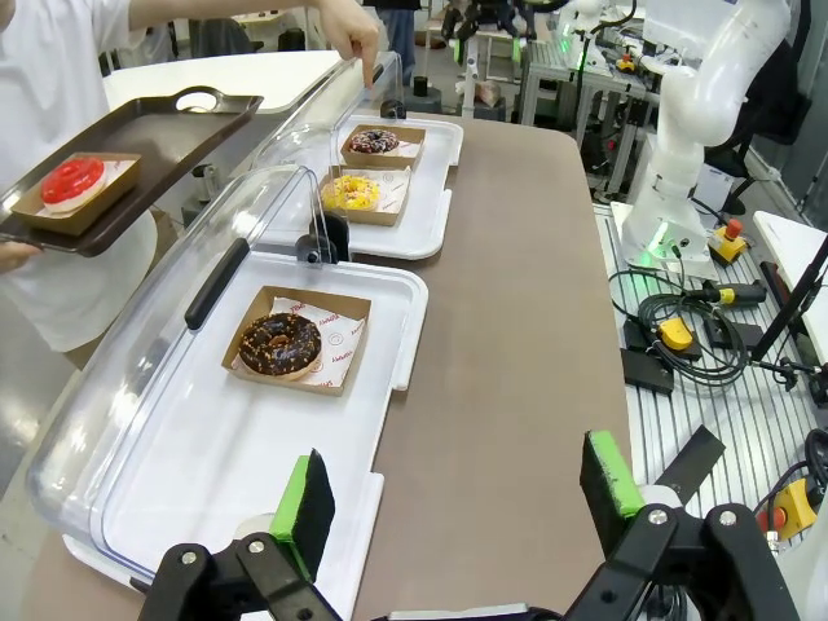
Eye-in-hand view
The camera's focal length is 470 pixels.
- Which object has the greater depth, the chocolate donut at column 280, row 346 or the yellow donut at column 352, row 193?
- The yellow donut
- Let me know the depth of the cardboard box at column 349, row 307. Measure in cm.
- ~56.2 centimeters
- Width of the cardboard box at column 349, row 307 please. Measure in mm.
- ~149 millimeters
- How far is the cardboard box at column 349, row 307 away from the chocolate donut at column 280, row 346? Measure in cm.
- ~10.1 centimeters
